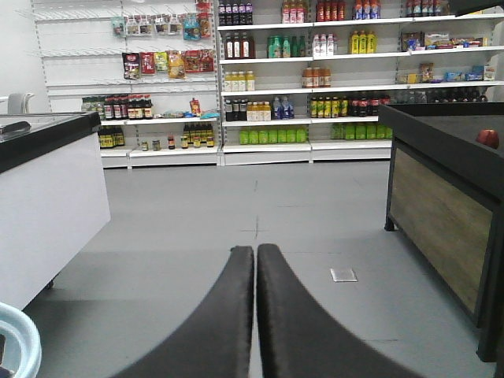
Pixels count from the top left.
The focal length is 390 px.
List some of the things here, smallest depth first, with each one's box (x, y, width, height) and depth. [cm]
1. red apple: [476, 129, 23, 20]; 137.3 cm
2. white checkout counter: [0, 113, 110, 196]; 140.0 cm
3. yellow bottle: [358, 30, 10, 24]; 375.4 cm
4. yellow bottle: [350, 31, 9, 23]; 376.2 cm
5. yellow bottle: [366, 31, 10, 23]; 378.1 cm
6. white shelf: [222, 117, 90, 11]; 393.5 cm
7. green bottle: [291, 36, 8, 21]; 394.4 cm
8. white shelf: [222, 143, 89, 11]; 398.4 cm
9. snack bag: [183, 50, 16, 23]; 406.0 cm
10. green bottle: [345, 123, 10, 17]; 406.0 cm
11. snack bag: [154, 52, 14, 20]; 406.4 cm
12. snack bag: [122, 53, 18, 27]; 406.6 cm
13. snack bag: [198, 50, 16, 22]; 406.9 cm
14. snack bag: [140, 52, 16, 23]; 407.9 cm
15. snack bag: [168, 50, 18, 29]; 409.4 cm

